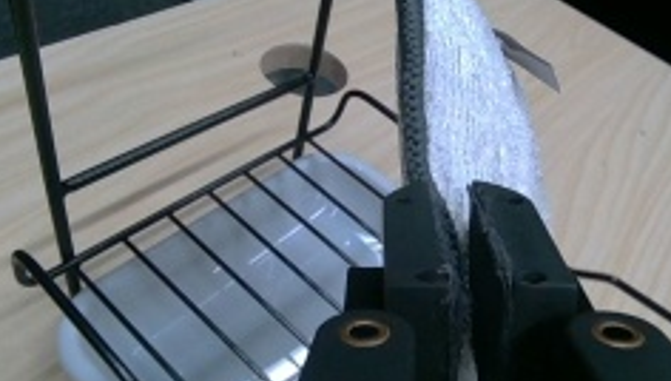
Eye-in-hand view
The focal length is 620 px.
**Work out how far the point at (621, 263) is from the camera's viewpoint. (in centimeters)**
29.6 cm from the camera.

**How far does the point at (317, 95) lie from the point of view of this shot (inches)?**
That's 13.5 in.

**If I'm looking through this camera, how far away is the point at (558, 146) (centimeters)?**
Close to 35.1 cm.

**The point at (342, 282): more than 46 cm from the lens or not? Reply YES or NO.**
NO.

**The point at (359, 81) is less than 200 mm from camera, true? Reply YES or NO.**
NO.

